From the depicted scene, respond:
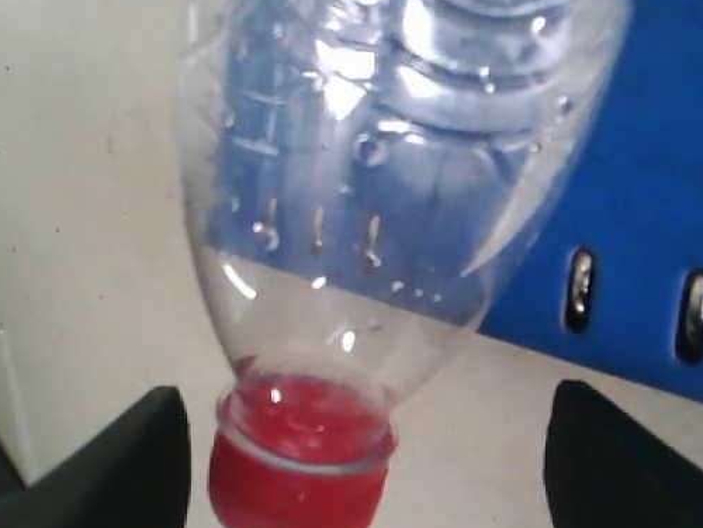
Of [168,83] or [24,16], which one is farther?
[24,16]

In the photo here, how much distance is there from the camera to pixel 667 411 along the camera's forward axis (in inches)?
5.22

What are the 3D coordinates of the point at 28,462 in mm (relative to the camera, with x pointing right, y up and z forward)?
(-192, -118, 423)

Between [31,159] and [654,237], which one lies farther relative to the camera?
[31,159]

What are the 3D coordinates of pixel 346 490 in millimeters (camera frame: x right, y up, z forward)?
(-1, -38, 118)

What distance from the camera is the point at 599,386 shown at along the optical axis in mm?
142

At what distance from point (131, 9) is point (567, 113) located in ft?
0.67

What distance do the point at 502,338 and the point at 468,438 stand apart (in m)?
0.04

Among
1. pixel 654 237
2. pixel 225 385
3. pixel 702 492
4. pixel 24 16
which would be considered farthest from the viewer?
pixel 24 16

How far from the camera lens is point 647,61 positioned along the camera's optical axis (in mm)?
113

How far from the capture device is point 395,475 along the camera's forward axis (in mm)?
190

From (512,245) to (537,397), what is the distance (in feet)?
0.13

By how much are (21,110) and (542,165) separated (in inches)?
12.82

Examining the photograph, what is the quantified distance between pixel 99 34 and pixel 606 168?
246mm

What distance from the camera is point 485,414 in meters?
0.17

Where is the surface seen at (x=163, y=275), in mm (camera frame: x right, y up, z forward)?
(-74, -4, 276)

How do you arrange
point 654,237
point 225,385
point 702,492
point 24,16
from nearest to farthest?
point 702,492 → point 654,237 → point 225,385 → point 24,16

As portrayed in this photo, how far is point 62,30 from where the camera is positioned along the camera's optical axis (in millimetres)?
323

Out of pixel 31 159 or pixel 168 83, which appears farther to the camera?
pixel 31 159

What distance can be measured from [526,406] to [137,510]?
8.8 cm

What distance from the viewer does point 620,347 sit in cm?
11.8

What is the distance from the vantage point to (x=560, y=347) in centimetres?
12.6

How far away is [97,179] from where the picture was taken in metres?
0.31
